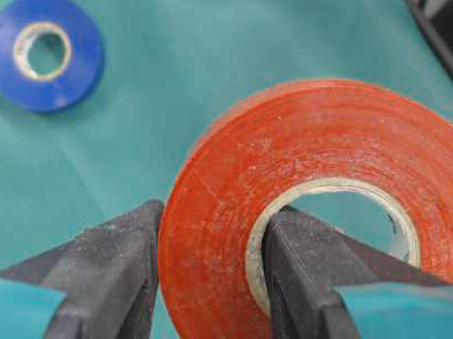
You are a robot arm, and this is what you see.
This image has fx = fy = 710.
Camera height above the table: 465 mm
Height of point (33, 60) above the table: 0 mm
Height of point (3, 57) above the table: 17 mm
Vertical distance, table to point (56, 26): 16 mm
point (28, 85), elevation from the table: 17 mm
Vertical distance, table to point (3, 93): 17 mm
